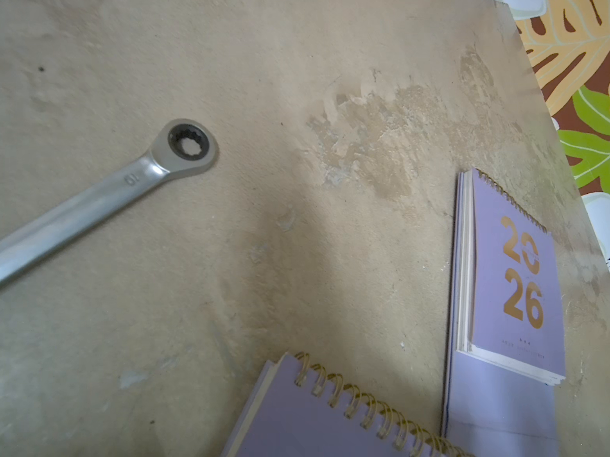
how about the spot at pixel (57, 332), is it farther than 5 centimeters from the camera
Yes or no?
yes
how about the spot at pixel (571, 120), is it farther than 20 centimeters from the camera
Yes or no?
yes
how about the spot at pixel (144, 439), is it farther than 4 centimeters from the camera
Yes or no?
yes
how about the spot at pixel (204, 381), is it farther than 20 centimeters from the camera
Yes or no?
no
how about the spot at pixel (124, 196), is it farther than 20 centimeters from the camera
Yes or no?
no
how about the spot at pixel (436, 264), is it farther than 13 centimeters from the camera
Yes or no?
yes
